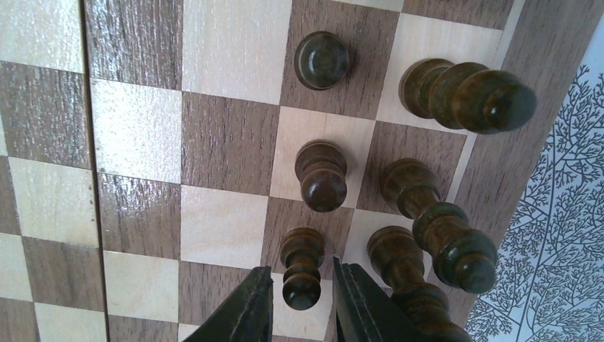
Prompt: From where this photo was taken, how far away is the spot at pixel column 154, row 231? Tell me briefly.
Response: Roughly 0.109 metres.

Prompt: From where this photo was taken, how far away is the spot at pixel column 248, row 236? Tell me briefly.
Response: Roughly 0.109 metres.

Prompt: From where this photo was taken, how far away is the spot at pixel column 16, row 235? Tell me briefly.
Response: Roughly 0.111 metres.

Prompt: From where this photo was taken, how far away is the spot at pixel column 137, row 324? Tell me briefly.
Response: Roughly 0.124 metres.

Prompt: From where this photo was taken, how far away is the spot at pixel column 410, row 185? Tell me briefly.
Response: Roughly 0.088 metres.

